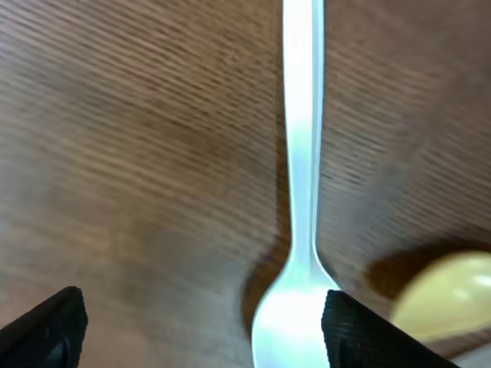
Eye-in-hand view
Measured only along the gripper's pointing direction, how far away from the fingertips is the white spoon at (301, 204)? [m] 0.027 meters.
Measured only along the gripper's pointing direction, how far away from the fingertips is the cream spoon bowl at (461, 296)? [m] 0.023 meters.
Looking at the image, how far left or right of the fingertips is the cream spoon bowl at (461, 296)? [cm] Right: 9.7 centimeters.
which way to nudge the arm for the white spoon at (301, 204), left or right Right.
